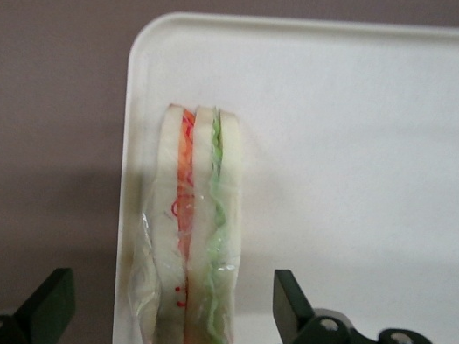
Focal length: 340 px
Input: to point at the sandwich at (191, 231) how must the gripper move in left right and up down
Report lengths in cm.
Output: right 0.6cm, up 1.2cm
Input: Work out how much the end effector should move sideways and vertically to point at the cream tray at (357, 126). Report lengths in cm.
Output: right 11.5cm, up 6.7cm
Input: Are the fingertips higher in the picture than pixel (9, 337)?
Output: yes
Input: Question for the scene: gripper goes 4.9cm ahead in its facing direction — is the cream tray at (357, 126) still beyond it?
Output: yes
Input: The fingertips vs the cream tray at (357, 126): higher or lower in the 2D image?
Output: lower
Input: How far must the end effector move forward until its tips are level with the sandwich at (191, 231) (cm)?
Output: 2.6cm
